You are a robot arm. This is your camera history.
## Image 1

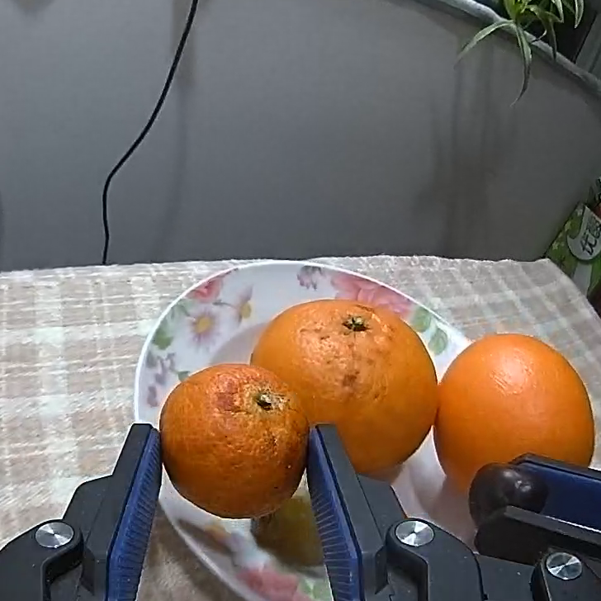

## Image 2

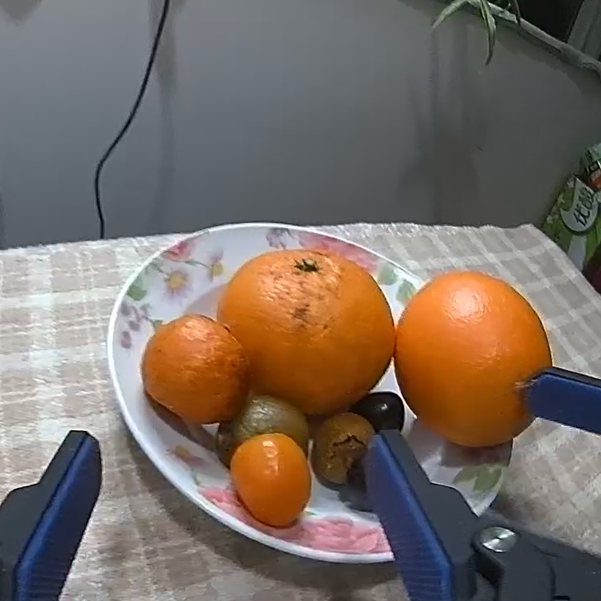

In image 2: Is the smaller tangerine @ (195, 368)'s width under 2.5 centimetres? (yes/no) no
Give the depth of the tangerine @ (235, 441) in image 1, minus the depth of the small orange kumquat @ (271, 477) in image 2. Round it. -4 centimetres
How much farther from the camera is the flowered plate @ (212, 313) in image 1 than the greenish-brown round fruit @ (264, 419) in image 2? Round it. 4 centimetres
